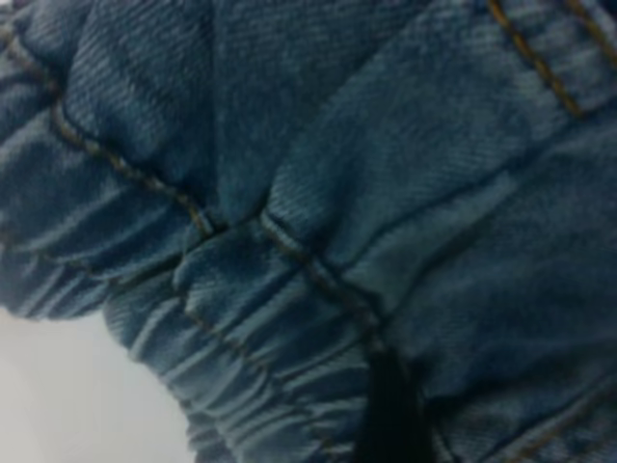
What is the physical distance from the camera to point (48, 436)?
0.30 m

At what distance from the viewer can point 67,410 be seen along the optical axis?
0.29 m

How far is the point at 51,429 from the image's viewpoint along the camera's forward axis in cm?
30.2

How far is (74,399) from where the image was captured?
0.28 m

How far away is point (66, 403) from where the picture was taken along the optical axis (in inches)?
11.38
